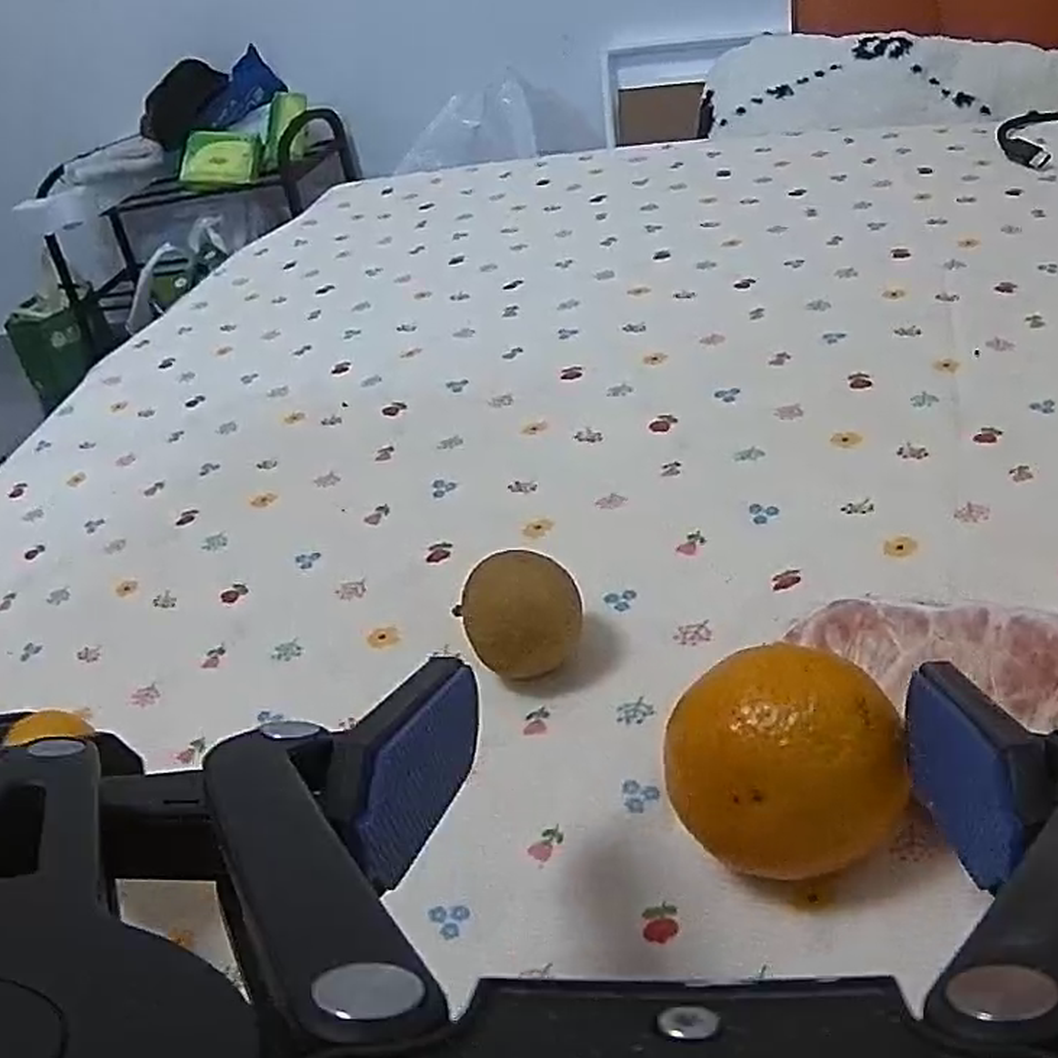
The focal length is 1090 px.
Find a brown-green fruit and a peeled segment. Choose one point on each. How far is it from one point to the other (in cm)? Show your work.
Brown-green fruit: at (524, 614), depth ≈ 21.5 cm
Peeled segment: at (1038, 666), depth ≈ 17.8 cm
Difference across the image ≈ 9.4 cm
Depth difference = 21.5 - 17.8 = 3.7 cm
Distance = √(difference across the image² + depth difference²) = √(9.4² + 3.7²) = 10.1 cm
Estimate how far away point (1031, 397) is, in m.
0.286
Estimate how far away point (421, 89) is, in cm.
180.8
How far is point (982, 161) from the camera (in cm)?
44.9
